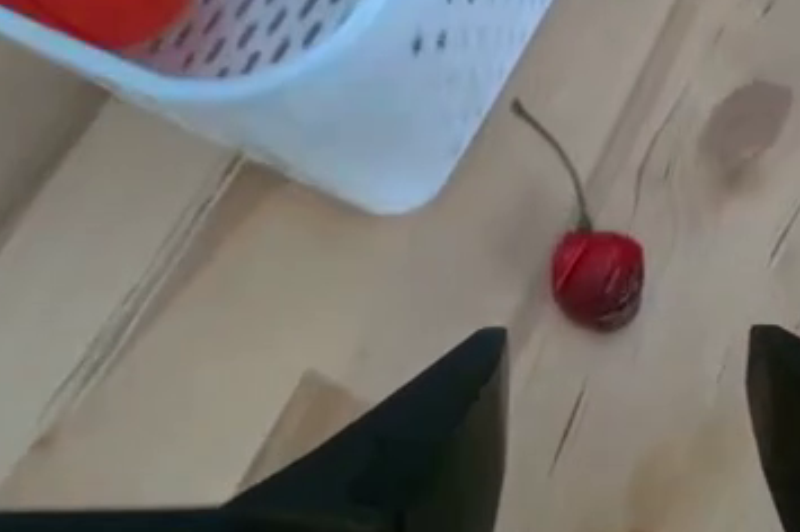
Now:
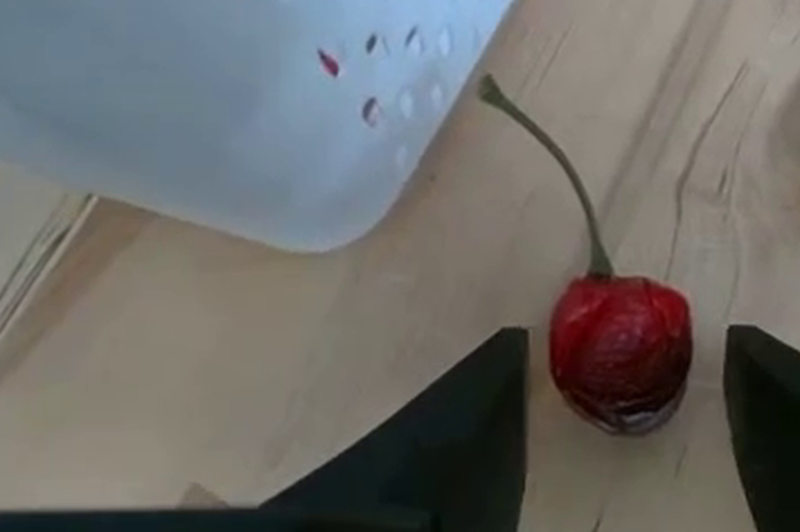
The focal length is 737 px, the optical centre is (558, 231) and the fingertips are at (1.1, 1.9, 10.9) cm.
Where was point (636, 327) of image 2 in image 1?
[608, 264]
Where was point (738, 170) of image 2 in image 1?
[678, 163]
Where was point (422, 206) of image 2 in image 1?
[464, 183]
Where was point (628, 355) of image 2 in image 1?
[603, 281]
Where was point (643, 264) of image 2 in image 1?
[613, 224]
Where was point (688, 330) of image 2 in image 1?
[642, 268]
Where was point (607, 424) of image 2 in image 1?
[588, 325]
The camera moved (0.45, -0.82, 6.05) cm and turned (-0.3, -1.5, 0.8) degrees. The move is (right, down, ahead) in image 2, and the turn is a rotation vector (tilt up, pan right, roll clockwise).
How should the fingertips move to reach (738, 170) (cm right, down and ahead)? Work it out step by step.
Match in image 1: (678, 163)
Lens distortion: small
Corrected for the turn = (678, 163) rotated by (0.3, 1.5, -0.8) degrees = (697, 157)
Parallax in x = 697 - 738 = -41 px
Pixels from centre = 697 - 558 = 139 px
Depth = (focal length * move right - pixels from centre * move ahead) / parallax = (737 * 0.45 - 139 * 6.05) / (-41) = (331.65 - 840.95) / (-41) = -509.3 / (-41) = 12.4 cm
Right of the camera = (x - centre x) * depth / focal length = (738 - 558) * 12.4 / 737 = 3.0 cm
Down from the camera = (y - centre y) * depth / focal length = (170 - 231) * 12.4 / 737 = -1.0 cm
From the fingertips = (right, down, depth) - fingertips = (3.0, -1.0, 12.4) - (1.1, 1.9, 10.9) = (1.9, -2.9, 1.5) cm
Between the fingers? no
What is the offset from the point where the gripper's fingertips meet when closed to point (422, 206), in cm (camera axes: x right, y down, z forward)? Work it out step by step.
Match in image 1: (464, 183)
Lens distortion: small
Corrected for the turn = (464, 183) rotated by (0.3, 1.5, -0.8) degrees = (483, 180)
Parallax in x = 483 - 422 = 61 px
Pixels from centre = 483 - 558 = -75 px
Depth = (focal length * move right - pixels from centre * move ahead) / parallax = (737 * 0.45 - (-75) * 6.05) / 61 = (331.65 - (-453.75)) / 61 = 785.4 / 61 = 12.9 cm
Right of the camera = (x - centre x) * depth / focal length = (422 - 558) * 12.9 / 737 = -2.4 cm
Down from the camera = (y - centre y) * depth / focal length = (206 - 231) * 12.9 / 737 = -0.4 cm
From the fingertips = (right, down, depth) - fingertips = (-2.4, -0.4, 12.9) - (1.1, 1.9, 10.9) = (-3.5, -2.3, 2.0) cm
Between the fingers? no
